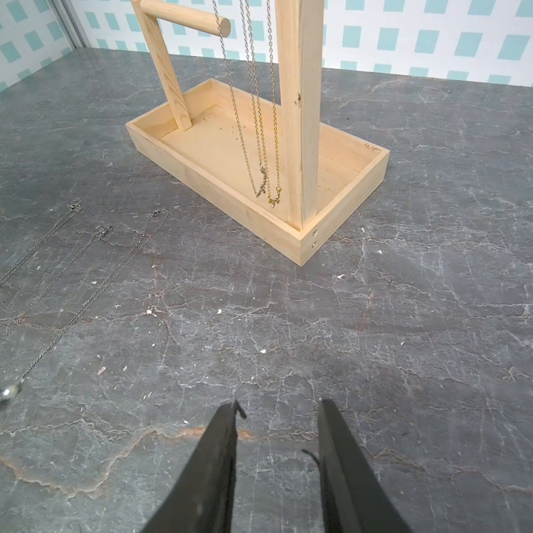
Operator: Looking at this frame, how far are the fingertips from the wooden stand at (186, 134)? Report lengths in centimetres.
Robot: About 42.8 cm.
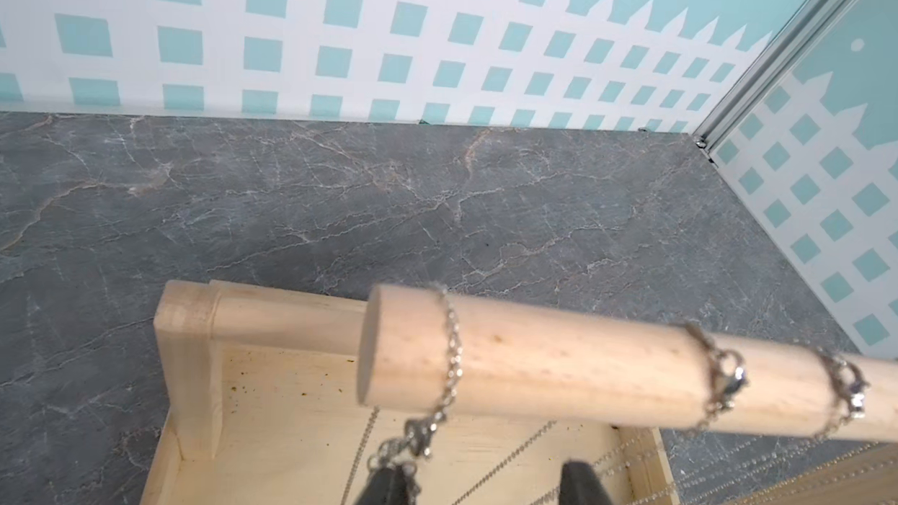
Operator: Looking at this frame, how far are the fingertips from the jewelry display stand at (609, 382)? Report lengths in centimetres.
Robot: About 3.8 cm.
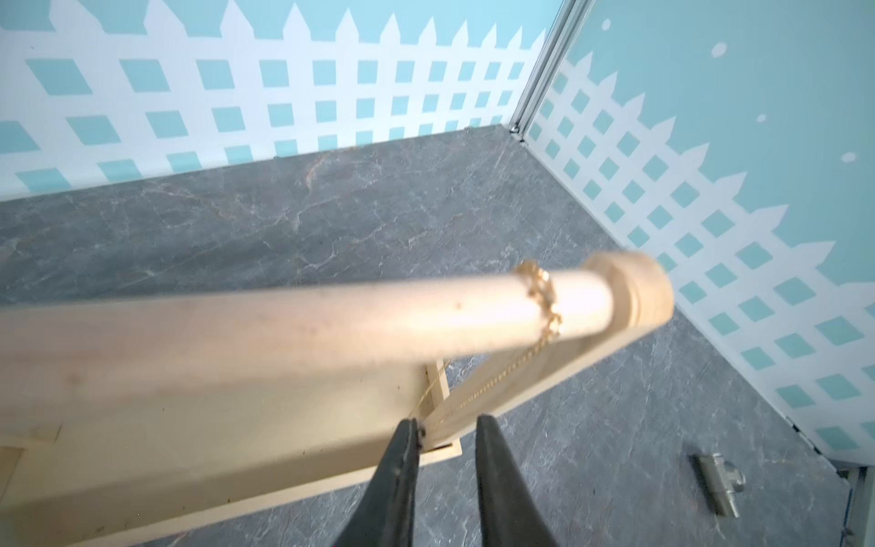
Operator: Looking at this frame, how far are the fingertips from the round bar? Report lengths in centimetres.
Robot: About 8.1 cm.
